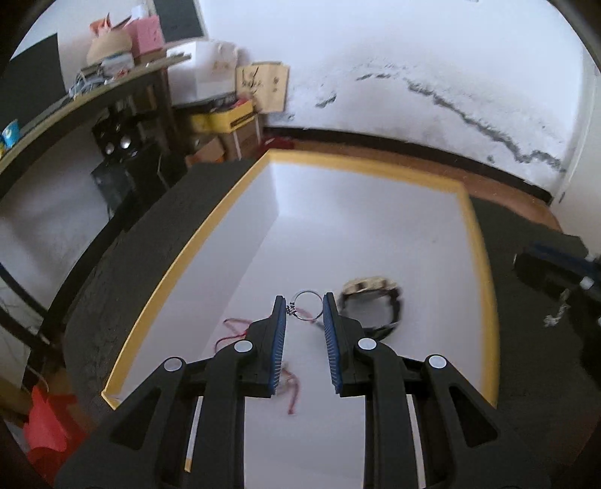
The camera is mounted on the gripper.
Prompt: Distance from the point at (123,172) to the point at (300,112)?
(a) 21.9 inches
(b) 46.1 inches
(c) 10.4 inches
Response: (b) 46.1 inches

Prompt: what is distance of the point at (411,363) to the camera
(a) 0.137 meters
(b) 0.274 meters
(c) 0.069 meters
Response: (c) 0.069 meters

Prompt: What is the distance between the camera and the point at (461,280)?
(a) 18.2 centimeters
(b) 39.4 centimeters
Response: (a) 18.2 centimeters

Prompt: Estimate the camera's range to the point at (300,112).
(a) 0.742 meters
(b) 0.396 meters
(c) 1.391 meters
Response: (c) 1.391 meters

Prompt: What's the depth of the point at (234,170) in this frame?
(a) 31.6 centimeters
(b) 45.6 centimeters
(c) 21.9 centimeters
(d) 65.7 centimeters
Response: (b) 45.6 centimeters

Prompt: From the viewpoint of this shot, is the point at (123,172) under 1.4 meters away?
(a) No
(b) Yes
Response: (b) Yes

